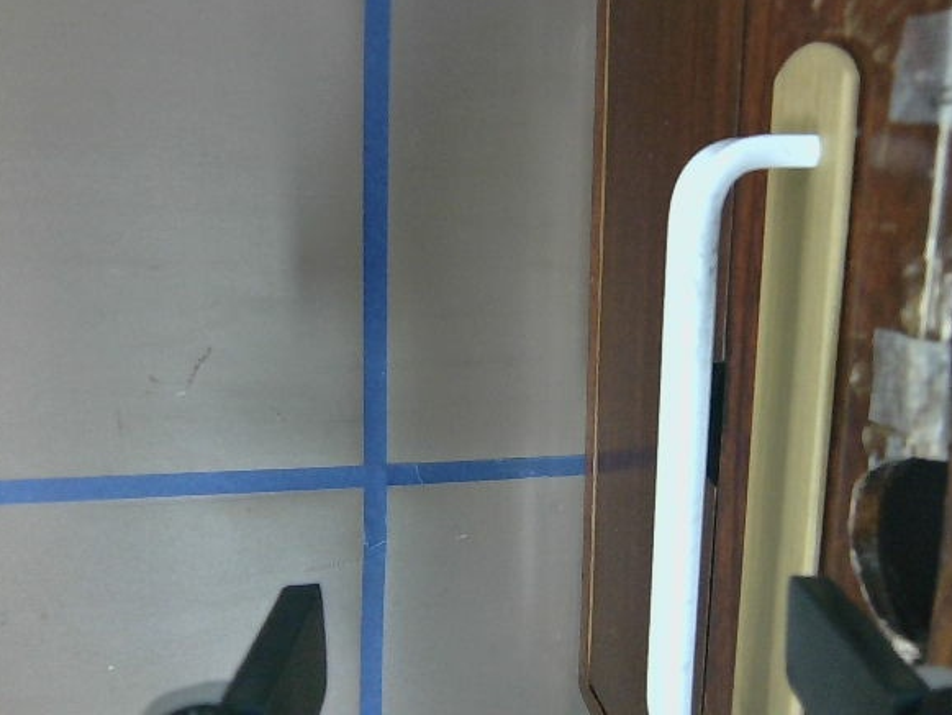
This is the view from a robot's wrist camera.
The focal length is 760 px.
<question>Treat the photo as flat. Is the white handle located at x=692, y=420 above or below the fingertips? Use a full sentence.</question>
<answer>In the photo, the white handle located at x=692, y=420 is above the fingertips.</answer>
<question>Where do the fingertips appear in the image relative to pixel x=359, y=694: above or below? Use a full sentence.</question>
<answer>The fingertips appear above pixel x=359, y=694 in the image.</answer>
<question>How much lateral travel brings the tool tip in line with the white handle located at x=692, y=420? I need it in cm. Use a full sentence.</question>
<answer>For the fingers to line up with the white handle located at x=692, y=420, the hand should shift 3.5cm to the right.</answer>
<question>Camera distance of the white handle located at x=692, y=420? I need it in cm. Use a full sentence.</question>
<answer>The camera sees the white handle located at x=692, y=420 at a depth of 17.8cm.</answer>
